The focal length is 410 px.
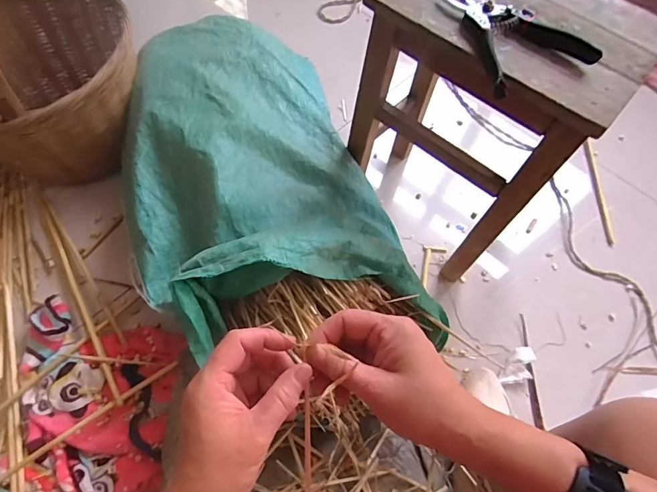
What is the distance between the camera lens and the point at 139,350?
0.731 metres

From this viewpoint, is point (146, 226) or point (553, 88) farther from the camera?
point (146, 226)

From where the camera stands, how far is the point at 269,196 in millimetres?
672

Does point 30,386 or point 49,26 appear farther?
point 49,26

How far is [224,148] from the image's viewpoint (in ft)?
2.335

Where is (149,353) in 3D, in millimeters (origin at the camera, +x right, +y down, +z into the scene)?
(-337, 202, 737)

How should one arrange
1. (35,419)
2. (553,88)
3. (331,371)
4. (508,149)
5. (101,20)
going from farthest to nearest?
1. (508,149)
2. (101,20)
3. (35,419)
4. (553,88)
5. (331,371)

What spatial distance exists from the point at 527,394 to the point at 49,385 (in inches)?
34.56

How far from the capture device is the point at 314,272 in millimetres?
563

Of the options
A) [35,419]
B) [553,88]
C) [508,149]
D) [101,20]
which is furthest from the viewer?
[508,149]

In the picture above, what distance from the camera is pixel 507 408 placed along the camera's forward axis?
28.80 inches

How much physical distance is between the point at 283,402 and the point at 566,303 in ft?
2.741

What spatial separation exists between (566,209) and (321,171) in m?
0.629

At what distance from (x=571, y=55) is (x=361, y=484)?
2.111 feet

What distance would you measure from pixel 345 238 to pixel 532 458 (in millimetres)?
392

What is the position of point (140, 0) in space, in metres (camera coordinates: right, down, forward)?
(-0.707, -0.910, 1.570)

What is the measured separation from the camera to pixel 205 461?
0.782 ft

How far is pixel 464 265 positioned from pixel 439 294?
3.90 inches

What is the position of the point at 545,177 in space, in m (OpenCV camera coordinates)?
(0.292, -0.091, 0.579)

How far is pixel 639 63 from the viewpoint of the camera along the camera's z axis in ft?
1.818

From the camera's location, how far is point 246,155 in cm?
72.3

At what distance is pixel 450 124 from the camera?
1.110m

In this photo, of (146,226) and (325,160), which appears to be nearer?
(146,226)
